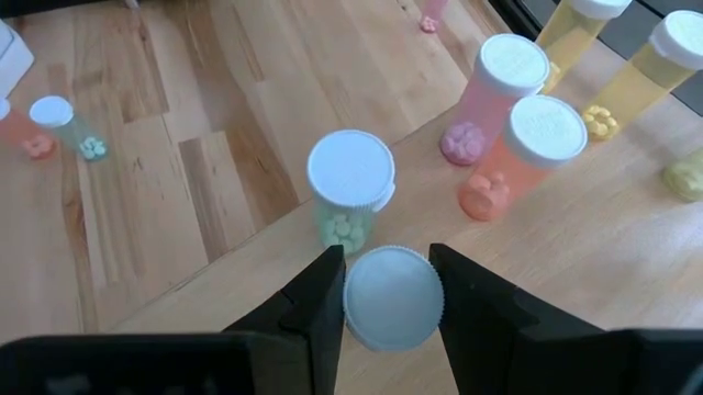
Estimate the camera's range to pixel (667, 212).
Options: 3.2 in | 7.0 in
7.0 in
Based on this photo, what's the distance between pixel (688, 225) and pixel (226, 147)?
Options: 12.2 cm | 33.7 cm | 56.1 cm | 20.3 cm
33.7 cm
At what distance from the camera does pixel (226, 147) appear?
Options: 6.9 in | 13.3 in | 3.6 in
13.3 in
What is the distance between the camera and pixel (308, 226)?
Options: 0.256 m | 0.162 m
0.162 m
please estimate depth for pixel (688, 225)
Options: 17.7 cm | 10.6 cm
17.7 cm
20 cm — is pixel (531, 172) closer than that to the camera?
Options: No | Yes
Yes
